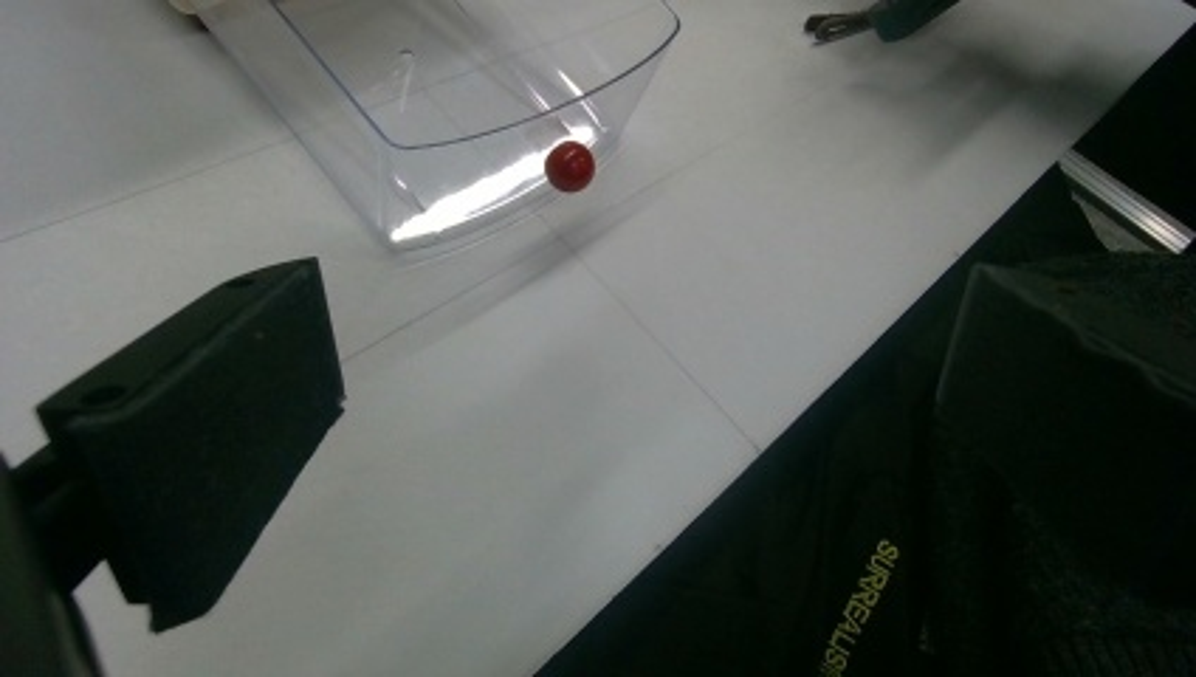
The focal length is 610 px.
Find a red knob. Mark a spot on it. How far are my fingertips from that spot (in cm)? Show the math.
Where the fingertips would meet: at (625, 312), depth ~ 10.8 cm
Red knob: at (571, 165), depth ~ 20.4 cm
Forward = object depth - fingertip depth = 20.4 - 10.8 = 9.6 cm
Right of the fingertips ~ -1.4 cm
Down from the fingertips ~ -5.3 cm
Total distance = sqrt(forward**2 + right**2 + down**2) = sqrt(9.6**2 + (-1.4)**2 + (-5.3)**2) = 11.1 cm
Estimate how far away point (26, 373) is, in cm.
17.0
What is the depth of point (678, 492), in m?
0.194
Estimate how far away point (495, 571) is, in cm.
17.1
